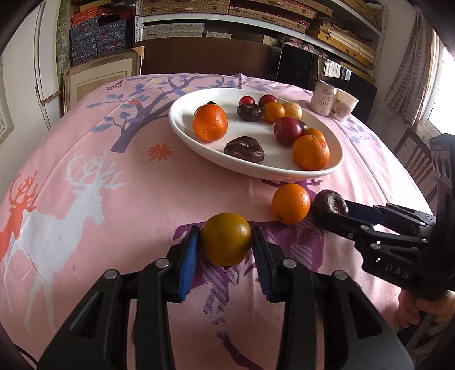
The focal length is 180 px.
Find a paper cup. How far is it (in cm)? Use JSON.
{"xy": [345, 107], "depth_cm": 35.5}
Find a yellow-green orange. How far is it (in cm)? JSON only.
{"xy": [226, 242], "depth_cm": 10.4}
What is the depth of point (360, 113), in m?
1.046
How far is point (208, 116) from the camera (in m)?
0.185
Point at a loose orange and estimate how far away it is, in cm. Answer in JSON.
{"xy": [290, 203], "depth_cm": 13.9}
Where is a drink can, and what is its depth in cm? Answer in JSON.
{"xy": [323, 98], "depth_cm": 36.3}
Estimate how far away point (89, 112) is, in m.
0.260
